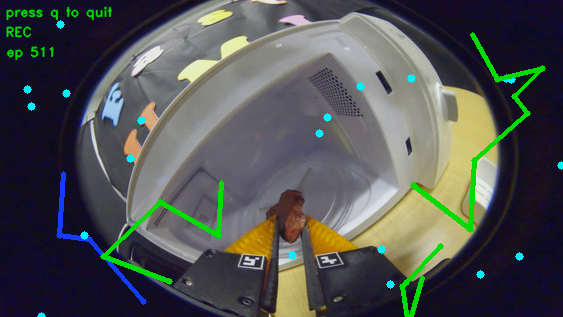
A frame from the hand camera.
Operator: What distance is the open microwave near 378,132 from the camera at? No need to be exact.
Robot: 105 millimetres
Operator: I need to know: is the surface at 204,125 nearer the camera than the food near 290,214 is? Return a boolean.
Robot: true
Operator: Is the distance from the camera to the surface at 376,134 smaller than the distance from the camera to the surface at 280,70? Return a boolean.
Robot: false
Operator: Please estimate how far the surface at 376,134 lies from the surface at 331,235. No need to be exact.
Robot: 110 millimetres
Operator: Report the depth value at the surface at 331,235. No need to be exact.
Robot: 95 millimetres
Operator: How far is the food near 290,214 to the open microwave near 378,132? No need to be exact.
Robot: 120 millimetres
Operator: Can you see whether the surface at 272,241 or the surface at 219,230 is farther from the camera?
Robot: the surface at 219,230
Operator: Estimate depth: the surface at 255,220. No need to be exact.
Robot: 259 millimetres
